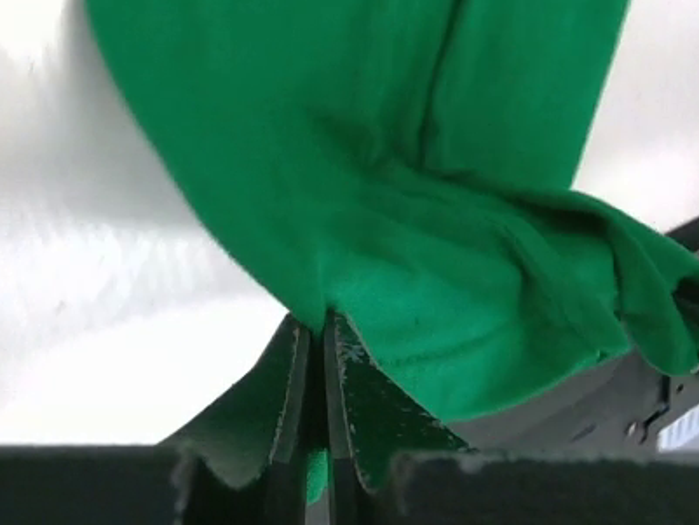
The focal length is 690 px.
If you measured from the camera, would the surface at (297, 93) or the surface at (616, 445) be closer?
The surface at (297, 93) is closer.
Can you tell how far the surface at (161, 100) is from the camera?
Estimated at 20 cm.
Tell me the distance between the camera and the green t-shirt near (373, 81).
Roughly 24 cm.
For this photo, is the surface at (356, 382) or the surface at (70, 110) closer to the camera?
The surface at (356, 382), it seems.
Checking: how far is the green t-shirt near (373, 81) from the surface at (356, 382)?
~16 cm
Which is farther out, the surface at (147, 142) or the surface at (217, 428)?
That's the surface at (147, 142).
